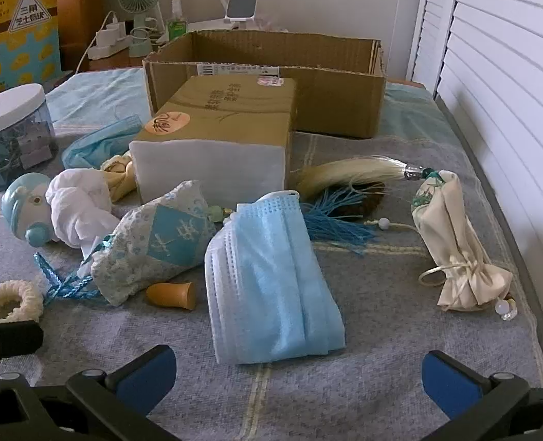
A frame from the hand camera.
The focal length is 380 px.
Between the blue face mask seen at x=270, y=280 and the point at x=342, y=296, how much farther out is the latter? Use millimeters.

~29 mm

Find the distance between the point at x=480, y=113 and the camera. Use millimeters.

~357 mm

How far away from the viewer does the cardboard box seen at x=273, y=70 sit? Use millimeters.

~320 mm

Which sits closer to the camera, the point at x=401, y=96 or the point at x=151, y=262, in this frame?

the point at x=151, y=262

